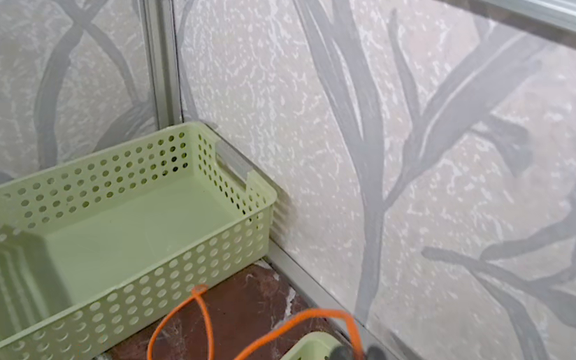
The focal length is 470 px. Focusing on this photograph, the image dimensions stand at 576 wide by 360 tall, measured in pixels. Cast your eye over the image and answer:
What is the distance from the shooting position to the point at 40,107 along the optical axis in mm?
644

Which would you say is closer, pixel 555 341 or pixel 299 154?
pixel 555 341

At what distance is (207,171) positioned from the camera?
696 millimetres

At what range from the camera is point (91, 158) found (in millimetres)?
631

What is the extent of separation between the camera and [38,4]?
581 mm

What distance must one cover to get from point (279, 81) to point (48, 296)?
328 millimetres

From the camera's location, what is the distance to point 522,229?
1.160ft

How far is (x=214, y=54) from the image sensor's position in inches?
24.07

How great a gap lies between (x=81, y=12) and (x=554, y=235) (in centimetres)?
58.5

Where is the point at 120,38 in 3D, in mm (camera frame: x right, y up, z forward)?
(-224, 184, 659)

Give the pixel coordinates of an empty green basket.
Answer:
(104, 226)

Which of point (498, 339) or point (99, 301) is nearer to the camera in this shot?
point (498, 339)

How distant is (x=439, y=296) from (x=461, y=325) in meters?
0.029

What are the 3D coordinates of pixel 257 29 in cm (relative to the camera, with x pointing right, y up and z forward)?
(-3.3, 16.0, 52.2)

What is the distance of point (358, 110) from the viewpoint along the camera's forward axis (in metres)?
0.446

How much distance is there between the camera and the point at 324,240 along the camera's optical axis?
573mm

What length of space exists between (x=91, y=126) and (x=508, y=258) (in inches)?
22.40
